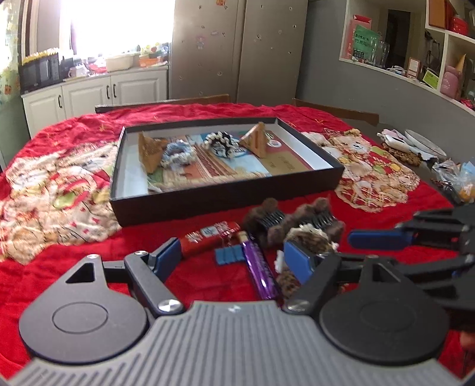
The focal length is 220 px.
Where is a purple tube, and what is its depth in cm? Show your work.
Position in the image: (259, 270)
Opposite edges: (248, 269), (266, 261)
Apparent size = √((266 - 248)² + (269 - 261)²) = 20 px
Physical size ≈ 1.9 cm
Distance = focal length × physical size / apparent size = 220 × 1.9 / 20 = 20.9 cm
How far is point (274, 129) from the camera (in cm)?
46.7
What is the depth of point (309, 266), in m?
0.10
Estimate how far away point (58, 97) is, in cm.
124.8
